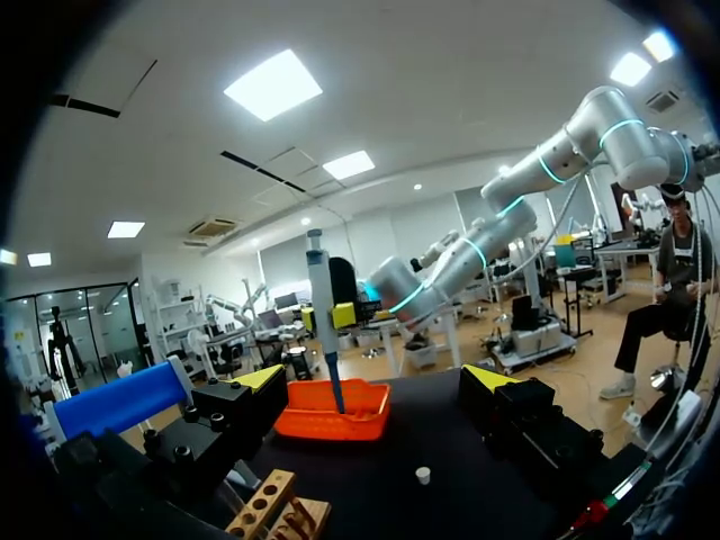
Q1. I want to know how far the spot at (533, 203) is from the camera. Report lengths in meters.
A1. Approx. 4.469 meters.

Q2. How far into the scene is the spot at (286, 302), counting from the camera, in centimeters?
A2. Approx. 577.6 centimeters.

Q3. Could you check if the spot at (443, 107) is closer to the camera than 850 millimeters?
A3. No.

